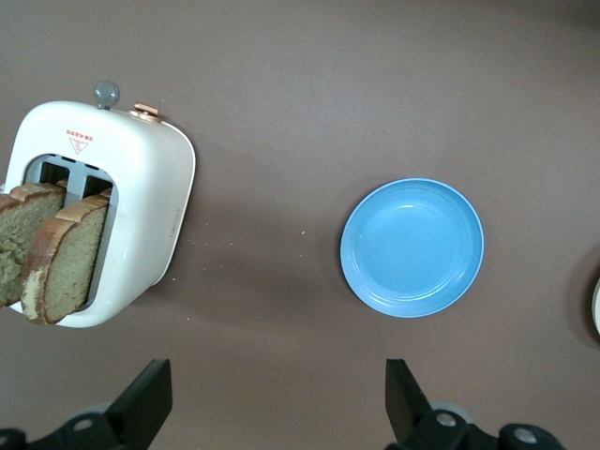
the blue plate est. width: 19.9 centimetres
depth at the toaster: 33.3 centimetres
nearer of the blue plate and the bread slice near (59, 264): The bread slice
